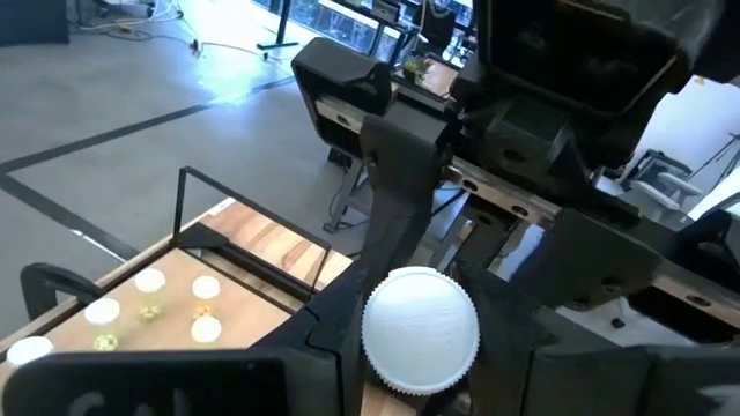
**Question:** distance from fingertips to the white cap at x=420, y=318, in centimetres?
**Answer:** Estimated at 2.8 centimeters.

